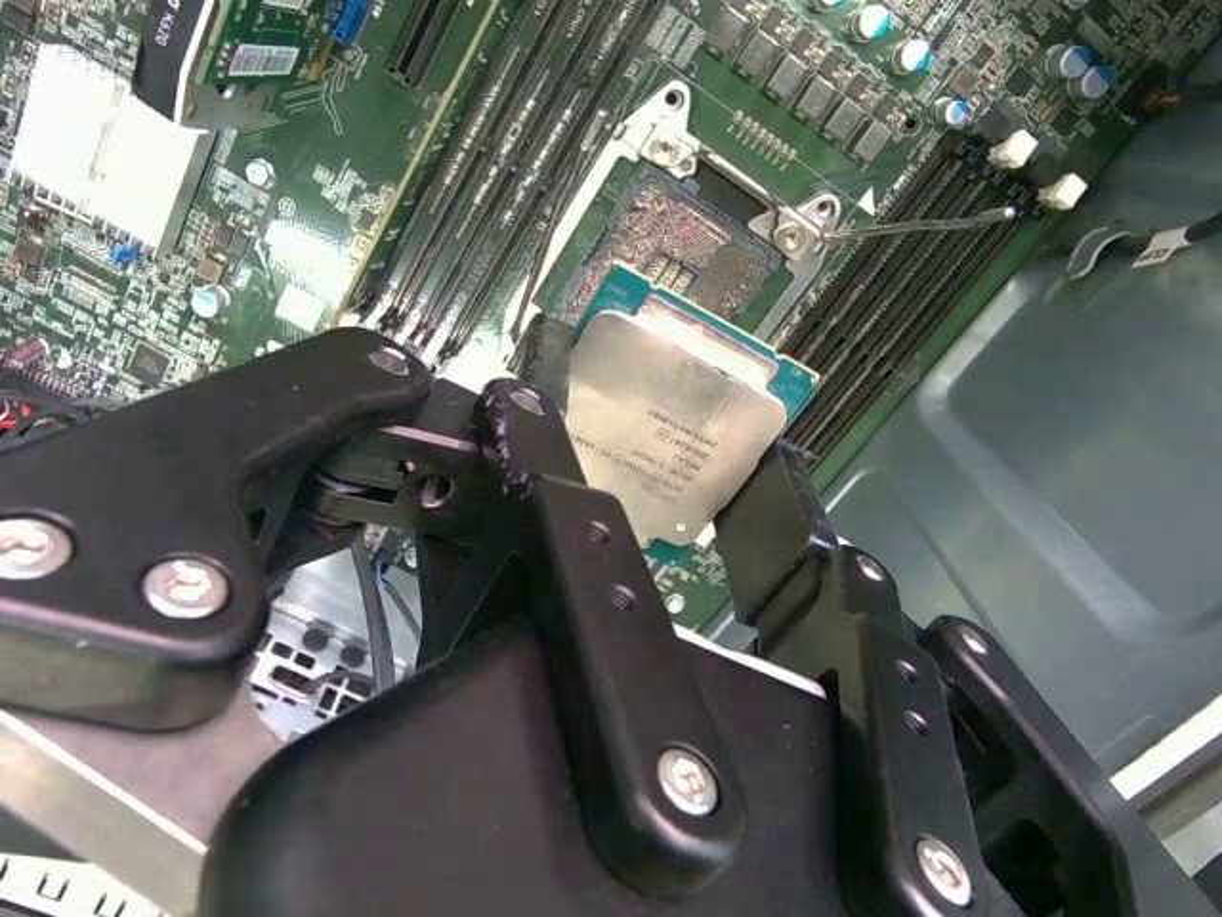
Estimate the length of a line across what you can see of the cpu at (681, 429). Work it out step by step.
Real size ≈ 4.1 cm
Edge pixels: (571, 363), (751, 471)
Size in the image = √((751 − 571)² + (471 − 363)²) = 210 px
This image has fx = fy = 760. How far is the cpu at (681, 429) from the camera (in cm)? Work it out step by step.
Distance from the camera = focal length × real size ÷ size in the image = 760 × 4.1 ÷ 210 = 14.8 cm
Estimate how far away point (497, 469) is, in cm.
9.8
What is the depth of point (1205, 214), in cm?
18.5
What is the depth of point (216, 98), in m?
0.169
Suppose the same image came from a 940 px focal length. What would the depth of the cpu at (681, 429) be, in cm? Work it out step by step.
Distance from the camera = focal length × real size ÷ size in the image = 940 × 4.1 ÷ 210 = 18.4 cm
